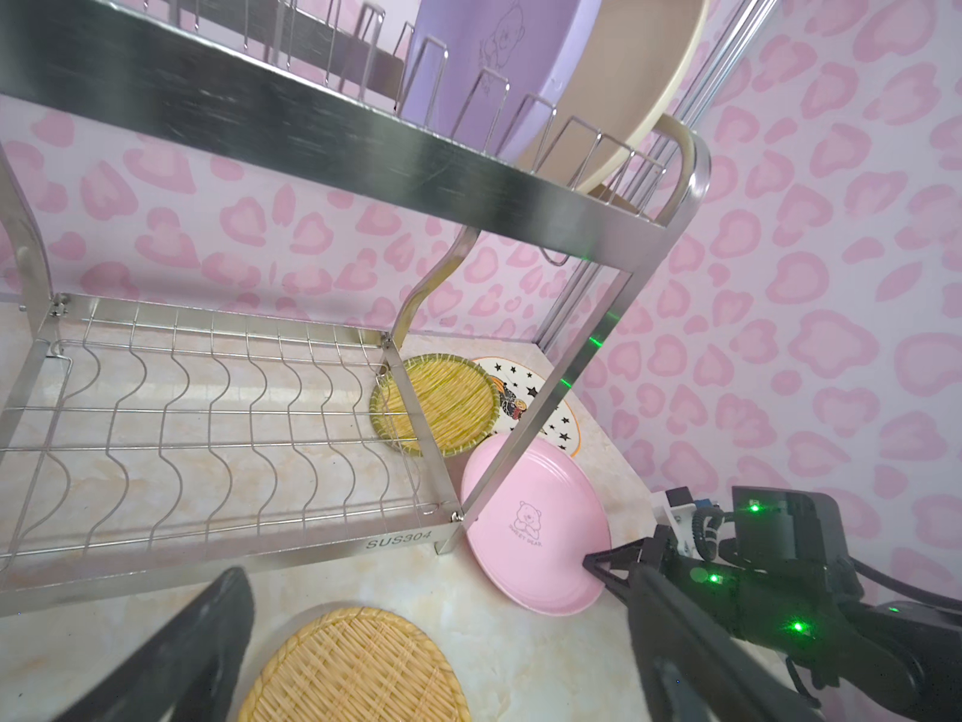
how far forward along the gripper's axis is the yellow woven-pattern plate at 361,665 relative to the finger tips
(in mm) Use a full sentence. Along the tool axis, the yellow woven-pattern plate at 361,665 sits beyond the tool tip by 125 millimetres.
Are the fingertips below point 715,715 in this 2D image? No.
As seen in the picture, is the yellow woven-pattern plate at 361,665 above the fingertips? No.
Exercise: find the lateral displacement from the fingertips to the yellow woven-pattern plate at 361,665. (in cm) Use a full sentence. The sideways correction needed to align the end effector with the yellow woven-pattern plate at 361,665 is 6.2 centimetres to the left.
